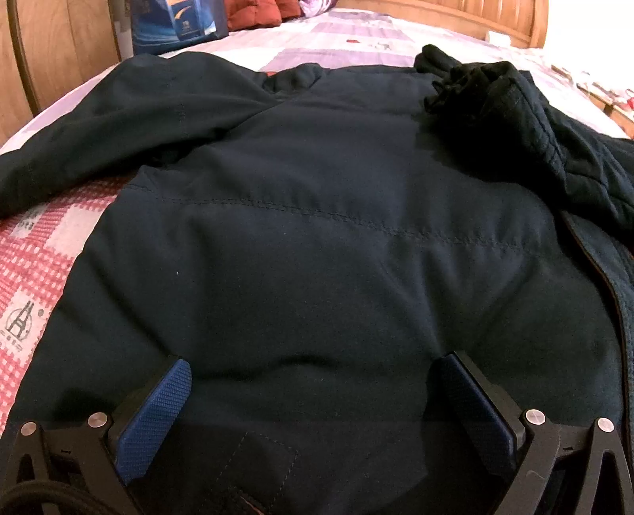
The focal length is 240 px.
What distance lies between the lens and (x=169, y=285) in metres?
0.11

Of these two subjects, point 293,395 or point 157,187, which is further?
point 157,187

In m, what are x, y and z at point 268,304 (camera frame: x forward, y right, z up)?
(0.108, -0.019, -0.017)

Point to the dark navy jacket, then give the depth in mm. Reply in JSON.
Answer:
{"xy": [337, 245], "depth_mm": 118}

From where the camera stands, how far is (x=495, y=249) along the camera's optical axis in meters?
0.12

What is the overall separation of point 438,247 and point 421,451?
98mm

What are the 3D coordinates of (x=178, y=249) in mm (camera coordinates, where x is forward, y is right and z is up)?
(121, -72, 9)

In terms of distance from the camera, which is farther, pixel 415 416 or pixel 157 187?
pixel 157 187

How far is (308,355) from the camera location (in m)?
0.10

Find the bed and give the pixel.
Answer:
[43,254]

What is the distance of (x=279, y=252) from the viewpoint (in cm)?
11.6

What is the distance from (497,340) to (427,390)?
1.83 inches

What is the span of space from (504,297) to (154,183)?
233mm

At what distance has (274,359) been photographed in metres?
0.10

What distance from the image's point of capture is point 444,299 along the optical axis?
109 mm

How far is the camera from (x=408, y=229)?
0.408 feet

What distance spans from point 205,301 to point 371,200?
0.336 feet

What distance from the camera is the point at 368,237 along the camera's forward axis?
121 mm
